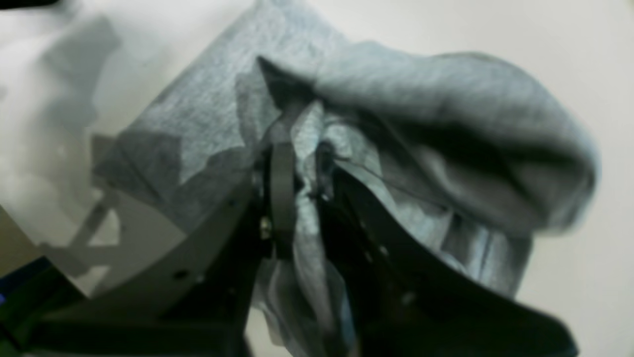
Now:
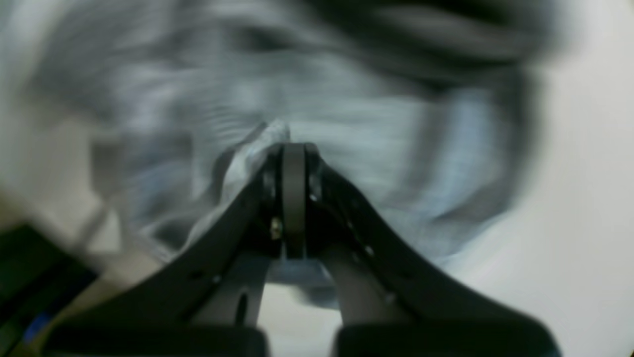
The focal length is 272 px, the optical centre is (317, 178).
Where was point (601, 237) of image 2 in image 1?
[584, 305]
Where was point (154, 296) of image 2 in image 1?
on the gripper
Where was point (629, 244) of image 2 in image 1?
[612, 311]
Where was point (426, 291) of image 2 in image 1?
on the gripper
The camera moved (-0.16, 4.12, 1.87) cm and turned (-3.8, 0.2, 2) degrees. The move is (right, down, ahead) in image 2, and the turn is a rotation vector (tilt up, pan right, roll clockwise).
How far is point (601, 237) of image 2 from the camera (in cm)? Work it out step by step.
Same point in image 1: (584, 305)
Lens distortion: small
Corrected for the turn = (584, 305) rotated by (3.8, -0.2, -2) degrees = (579, 274)
Disparity in y = 274 − 237 = 37 px
Pixels from centre = 274 − 178 = 96 px
Depth = (focal length × move down − pixels from centre × move ahead) ÷ disparity = (272 × 4.12 − 96 × 1.87) ÷ 37 = (1120.64 − 179.52) ÷ 37 = 941.12 ÷ 37 = 25.4 cm
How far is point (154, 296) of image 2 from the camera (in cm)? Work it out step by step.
Same point in image 1: it moves with the camera, so can't triangulate
Estimated depth ≈ 5.0 cm
